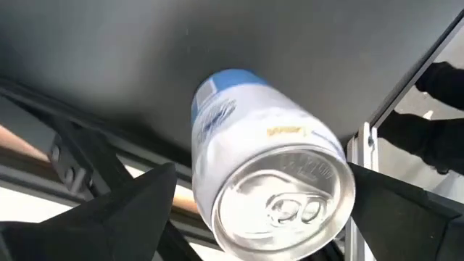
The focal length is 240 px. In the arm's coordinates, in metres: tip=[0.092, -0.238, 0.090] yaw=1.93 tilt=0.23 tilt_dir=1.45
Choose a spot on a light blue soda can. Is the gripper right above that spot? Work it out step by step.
Light blue soda can: pixel (264, 184)
Spot straight below the gripper: (255, 173)
Error right in the picture ~ -0.003 m
Error up in the picture ~ 0.012 m, after correcting for the viewing angle (in raw pixels, the point is below the landing spot)
Picture right, in the arm's axes = (cos(yaw), sin(yaw)) = (cos(1.93), sin(1.93)) = (-0.352, 0.936)
Picture up, in the arm's axes = (-sin(yaw), cos(yaw)) = (-0.936, -0.352)
Move = error right * picture right + error up * picture up = -0.003 * (-0.352, 0.936) + 0.012 * (-0.936, -0.352) = (-0.010, -0.007) m
Goal = tip + move = (0.092, -0.238) + (-0.010, -0.007) = (0.082, -0.245) m
Length of the move = sqrt((-0.010)**2 + (-0.007)**2) = 0.012 m
Lined up (within 0.02 m)? 0.012 < 0.02, so yes
